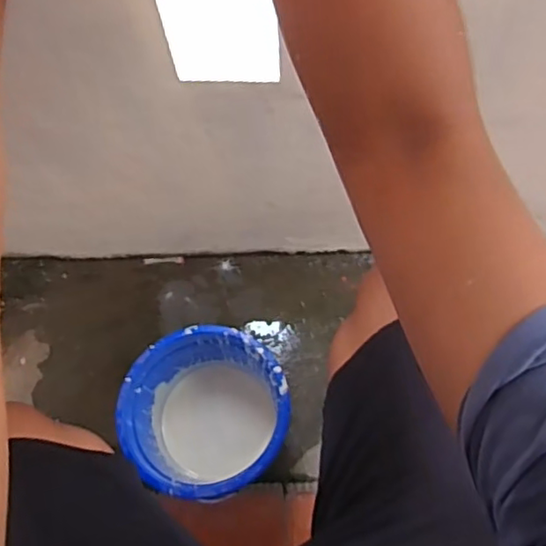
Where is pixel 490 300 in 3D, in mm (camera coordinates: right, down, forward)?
(93, 12, 253)

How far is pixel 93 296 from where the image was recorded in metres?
1.038

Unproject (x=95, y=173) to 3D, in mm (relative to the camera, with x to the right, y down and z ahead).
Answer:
(-230, -128, 775)

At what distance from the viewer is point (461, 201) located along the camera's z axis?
0.278m

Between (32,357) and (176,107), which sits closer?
(176,107)

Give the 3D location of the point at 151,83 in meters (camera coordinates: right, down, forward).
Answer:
(-0.122, -0.192, 0.605)

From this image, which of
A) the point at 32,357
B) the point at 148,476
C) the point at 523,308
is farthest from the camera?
the point at 32,357

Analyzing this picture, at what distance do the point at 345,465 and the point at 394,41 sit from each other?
0.453 metres

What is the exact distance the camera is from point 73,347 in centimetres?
101.5

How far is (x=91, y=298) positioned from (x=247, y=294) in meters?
0.270

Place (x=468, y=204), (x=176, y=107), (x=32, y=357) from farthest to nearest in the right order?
(x=32, y=357) → (x=176, y=107) → (x=468, y=204)

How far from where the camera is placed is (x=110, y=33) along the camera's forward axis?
0.537 metres

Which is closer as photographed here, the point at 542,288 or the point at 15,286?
the point at 542,288

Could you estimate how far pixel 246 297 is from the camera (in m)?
1.054

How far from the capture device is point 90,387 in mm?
1000

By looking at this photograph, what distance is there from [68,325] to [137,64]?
576mm

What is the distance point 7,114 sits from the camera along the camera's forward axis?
0.633 metres

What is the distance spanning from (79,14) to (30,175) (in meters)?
0.323

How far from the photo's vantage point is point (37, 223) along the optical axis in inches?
37.63

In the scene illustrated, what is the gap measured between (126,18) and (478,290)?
41.3cm

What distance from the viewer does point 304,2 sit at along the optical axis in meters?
0.293

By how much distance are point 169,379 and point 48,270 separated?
1.037 ft
